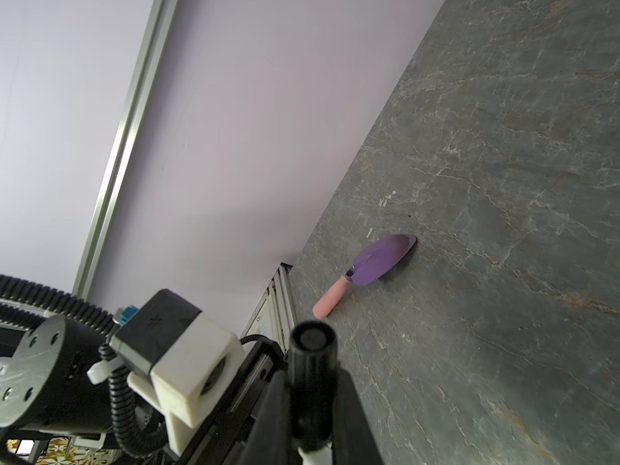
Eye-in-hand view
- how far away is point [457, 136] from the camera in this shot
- 14.8 inches.
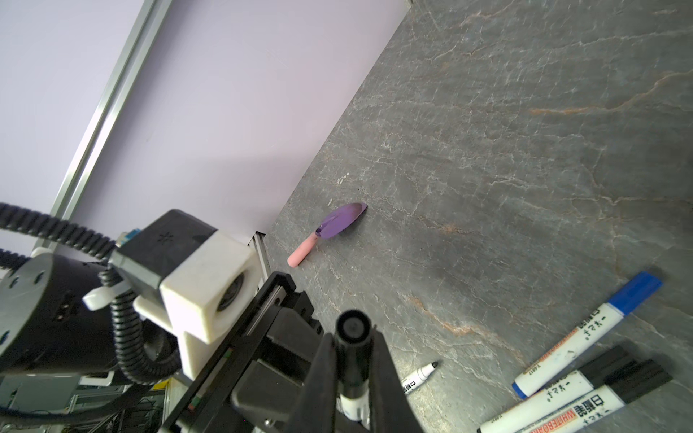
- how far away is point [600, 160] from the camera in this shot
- 9.4 inches.
